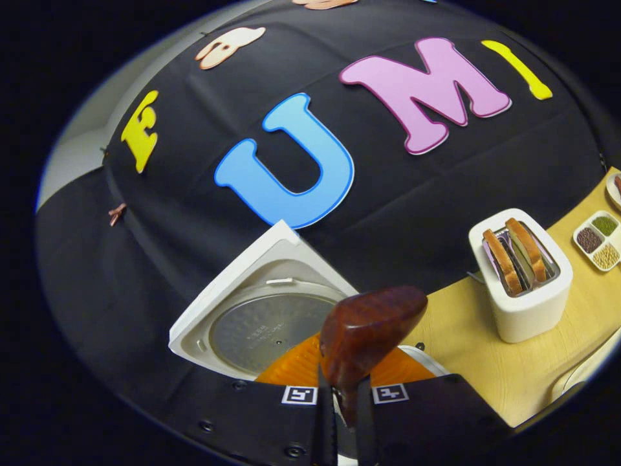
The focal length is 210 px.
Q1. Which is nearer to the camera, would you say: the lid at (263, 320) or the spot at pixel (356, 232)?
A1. The lid at (263, 320).

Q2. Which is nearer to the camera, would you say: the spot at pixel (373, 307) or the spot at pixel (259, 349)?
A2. The spot at pixel (373, 307).

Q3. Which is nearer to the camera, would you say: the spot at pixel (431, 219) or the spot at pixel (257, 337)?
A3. The spot at pixel (257, 337).

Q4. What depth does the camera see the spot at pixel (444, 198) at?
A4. 0.393 m.

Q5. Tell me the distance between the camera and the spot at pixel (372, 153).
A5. 0.397 m.

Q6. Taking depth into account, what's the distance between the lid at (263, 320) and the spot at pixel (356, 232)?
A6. 0.346 m.

